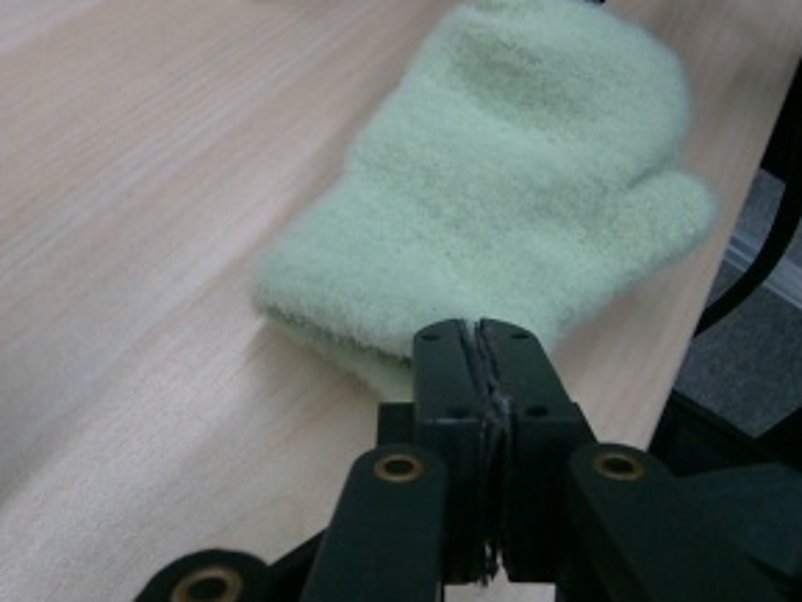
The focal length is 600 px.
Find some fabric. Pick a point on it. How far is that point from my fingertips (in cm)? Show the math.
Where the fingertips would meet: pixel (473, 367), depth: about 11.4 cm
Fabric: pixel (509, 203), depth: about 14.1 cm
Forward = object depth - fingertip depth = 14.1 - 11.4 = 2.7 cm
Right of the fingertips: about 1.1 cm
Down from the fingertips: about -3.7 cm
Distance = sqrt(forward^2 + right^2 + down^2) = sqrt(2.7^2 + 1.1^2 + (-3.7)^2) = 4.7 cm
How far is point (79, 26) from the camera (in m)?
0.16
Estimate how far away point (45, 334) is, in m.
0.12
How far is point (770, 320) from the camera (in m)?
1.06
